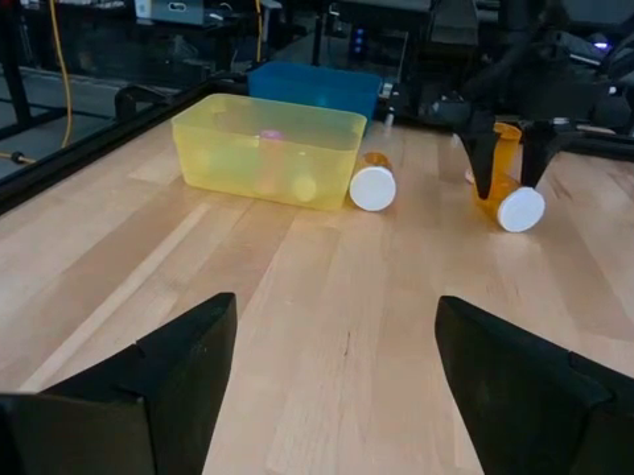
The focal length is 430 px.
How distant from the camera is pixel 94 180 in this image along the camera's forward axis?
0.454 meters

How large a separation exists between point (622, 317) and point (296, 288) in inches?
10.58

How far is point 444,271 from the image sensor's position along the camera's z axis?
0.385 meters

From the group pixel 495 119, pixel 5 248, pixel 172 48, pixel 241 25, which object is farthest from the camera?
pixel 172 48

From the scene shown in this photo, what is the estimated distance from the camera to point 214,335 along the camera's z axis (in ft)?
0.285

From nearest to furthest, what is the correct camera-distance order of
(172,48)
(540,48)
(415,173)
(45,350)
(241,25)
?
(45,350) → (540,48) → (415,173) → (241,25) → (172,48)

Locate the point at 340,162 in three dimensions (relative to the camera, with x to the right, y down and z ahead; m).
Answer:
(0.022, -0.072, 0.415)

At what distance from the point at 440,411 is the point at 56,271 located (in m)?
0.297

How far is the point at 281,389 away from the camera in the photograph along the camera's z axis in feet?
0.845

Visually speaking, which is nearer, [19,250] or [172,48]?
[19,250]

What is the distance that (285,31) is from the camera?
3.413 metres

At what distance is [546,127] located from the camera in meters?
0.442

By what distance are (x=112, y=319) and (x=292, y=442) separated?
5.95 inches

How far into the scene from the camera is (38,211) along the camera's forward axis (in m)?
0.391

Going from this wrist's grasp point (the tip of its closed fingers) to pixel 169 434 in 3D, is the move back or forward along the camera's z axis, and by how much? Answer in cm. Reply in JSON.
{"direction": "back", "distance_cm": 4.3}

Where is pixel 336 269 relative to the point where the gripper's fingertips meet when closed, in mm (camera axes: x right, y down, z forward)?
(11, 8, 259)

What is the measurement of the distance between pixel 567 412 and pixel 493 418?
0.021 m

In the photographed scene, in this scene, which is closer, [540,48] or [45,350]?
[45,350]

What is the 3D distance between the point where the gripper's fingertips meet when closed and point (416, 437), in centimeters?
17.0

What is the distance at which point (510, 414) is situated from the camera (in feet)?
0.245

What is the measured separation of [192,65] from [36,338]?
337.2 cm

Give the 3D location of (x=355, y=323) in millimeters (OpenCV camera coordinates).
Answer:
(28, 63, 314)

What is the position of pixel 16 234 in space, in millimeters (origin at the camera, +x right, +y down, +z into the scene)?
(-261, -3, 357)

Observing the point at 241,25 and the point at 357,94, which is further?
the point at 241,25

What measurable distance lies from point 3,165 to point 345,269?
255.0 centimetres

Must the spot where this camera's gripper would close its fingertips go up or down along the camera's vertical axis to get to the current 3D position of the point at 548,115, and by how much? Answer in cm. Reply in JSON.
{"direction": "up", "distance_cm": 12.8}

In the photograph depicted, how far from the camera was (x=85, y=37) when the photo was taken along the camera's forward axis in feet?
10.744
